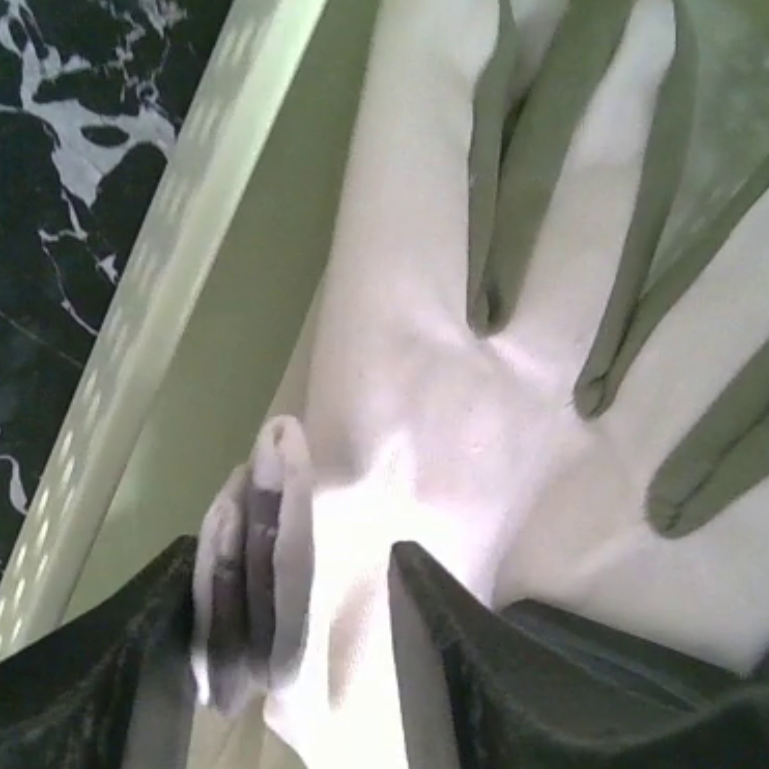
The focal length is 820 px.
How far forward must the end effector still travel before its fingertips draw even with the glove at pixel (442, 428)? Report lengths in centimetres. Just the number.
4.5
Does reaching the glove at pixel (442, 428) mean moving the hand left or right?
right
